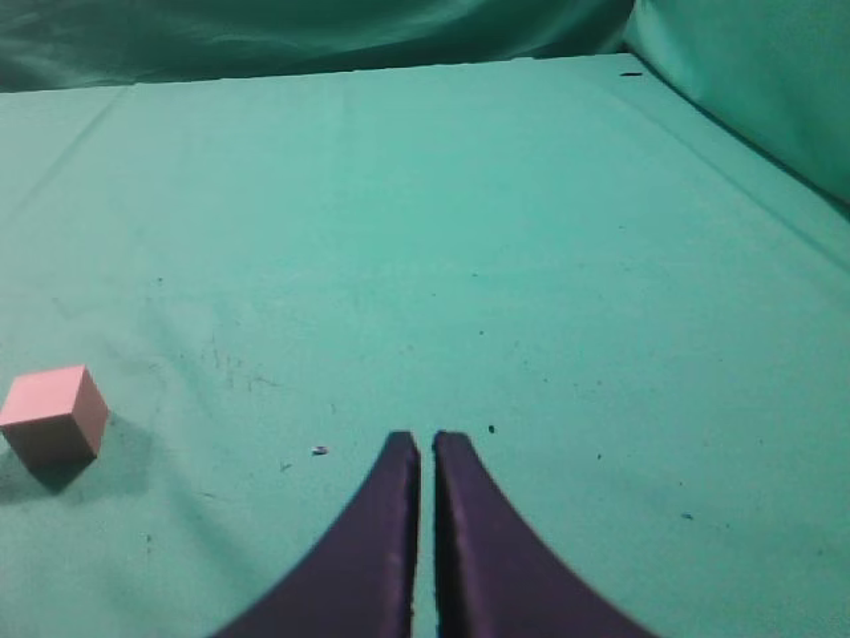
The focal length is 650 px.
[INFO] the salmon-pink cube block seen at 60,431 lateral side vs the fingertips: left
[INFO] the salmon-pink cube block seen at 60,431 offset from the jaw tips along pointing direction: 4.5 in
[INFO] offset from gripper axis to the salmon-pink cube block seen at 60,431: 5.5 in left, then 3.2 in down
